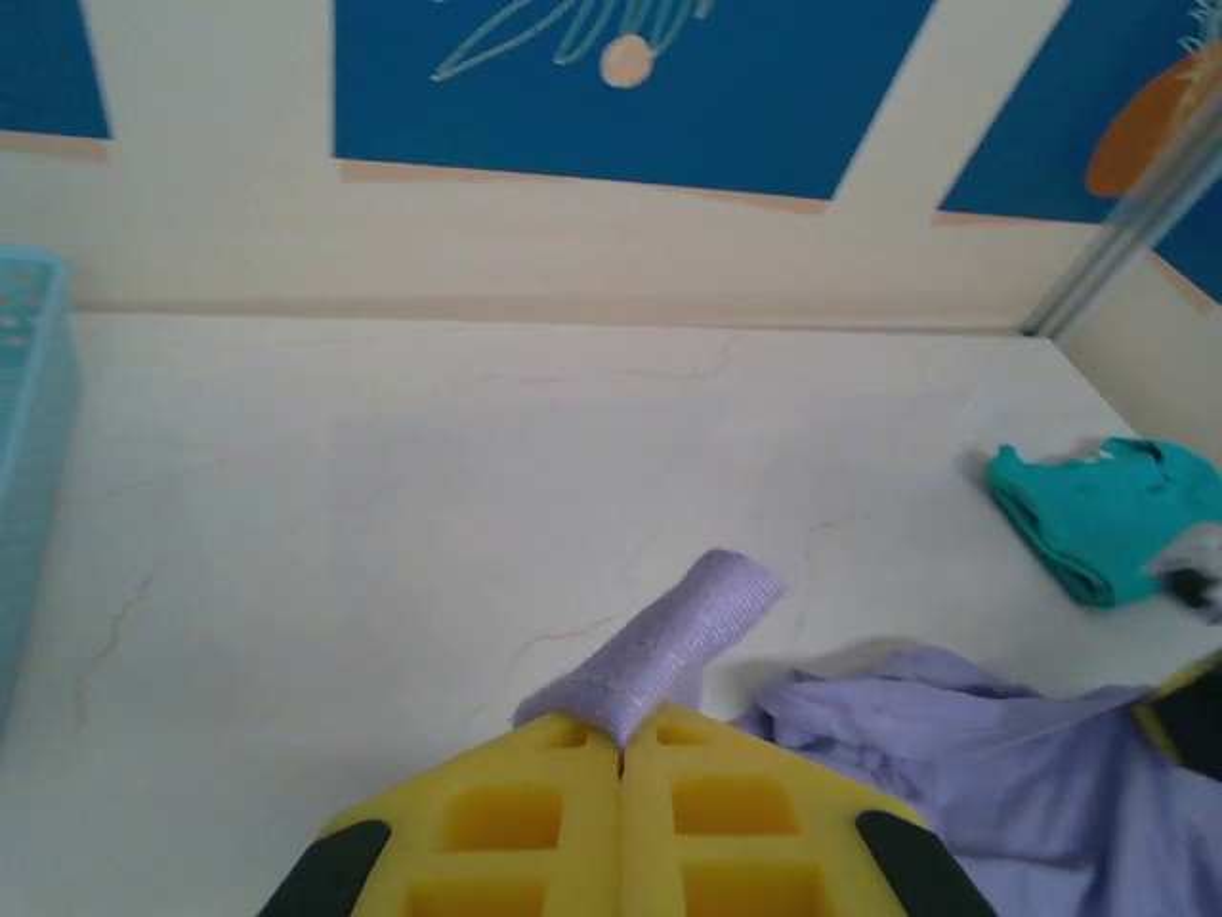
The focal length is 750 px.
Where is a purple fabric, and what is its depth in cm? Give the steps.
Position in the image: (652, 663)
Edges: (587, 722), (769, 573)
Apparent span = √((769 - 587)² + (722 - 573)²) = 235 px
Real span ≈ 2.7 cm
Distance from the camera = focal length × real span / apparent span = 750 × 2.7 / 235 = 8.6 cm
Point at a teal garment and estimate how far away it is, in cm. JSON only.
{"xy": [1096, 516], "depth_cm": 61.5}
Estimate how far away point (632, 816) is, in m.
0.064
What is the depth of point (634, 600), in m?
0.479
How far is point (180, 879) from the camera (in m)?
0.320
